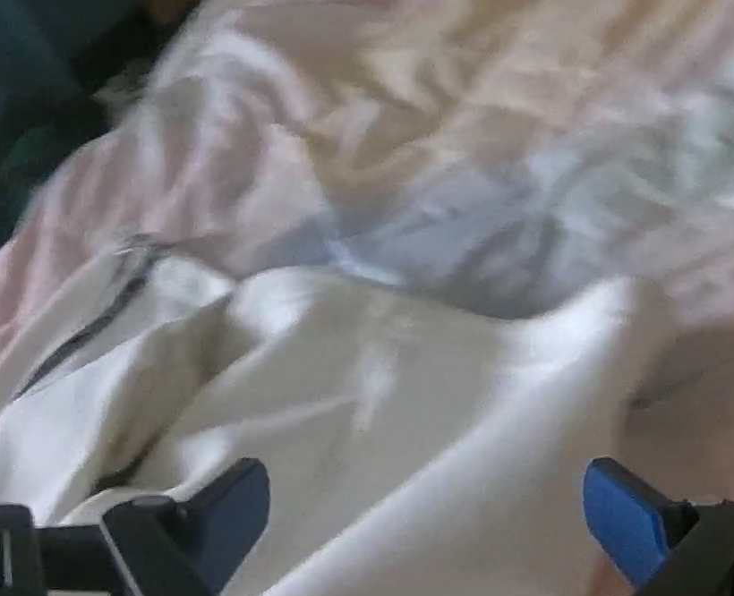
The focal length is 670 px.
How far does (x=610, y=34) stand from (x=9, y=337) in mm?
495

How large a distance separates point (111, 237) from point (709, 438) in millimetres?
443

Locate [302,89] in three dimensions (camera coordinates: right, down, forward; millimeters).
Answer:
(-51, -159, 489)

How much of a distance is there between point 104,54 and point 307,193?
149.1 centimetres

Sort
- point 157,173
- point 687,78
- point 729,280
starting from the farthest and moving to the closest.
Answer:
point 157,173
point 687,78
point 729,280

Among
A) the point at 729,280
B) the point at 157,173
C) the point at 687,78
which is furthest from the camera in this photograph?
the point at 157,173

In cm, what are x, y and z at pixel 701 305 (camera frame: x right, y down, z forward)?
(12.9, 0.2, 23.4)

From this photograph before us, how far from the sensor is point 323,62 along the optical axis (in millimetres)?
507

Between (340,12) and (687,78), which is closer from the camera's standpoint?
(687,78)

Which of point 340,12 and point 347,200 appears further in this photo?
point 340,12

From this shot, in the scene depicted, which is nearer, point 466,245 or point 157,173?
point 466,245

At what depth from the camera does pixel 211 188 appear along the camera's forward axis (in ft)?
1.543

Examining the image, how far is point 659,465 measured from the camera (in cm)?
20.3

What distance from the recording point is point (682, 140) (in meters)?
0.295

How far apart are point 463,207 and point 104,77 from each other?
155.1 centimetres

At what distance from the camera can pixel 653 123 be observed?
312 mm

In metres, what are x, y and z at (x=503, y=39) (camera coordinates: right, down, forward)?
(0.093, -0.182, 0.434)

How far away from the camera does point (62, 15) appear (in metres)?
1.504

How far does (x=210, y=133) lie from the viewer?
51.6 cm

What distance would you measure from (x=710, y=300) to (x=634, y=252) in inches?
1.73

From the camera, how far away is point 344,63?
49.7 cm

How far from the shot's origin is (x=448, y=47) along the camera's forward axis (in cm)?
44.9
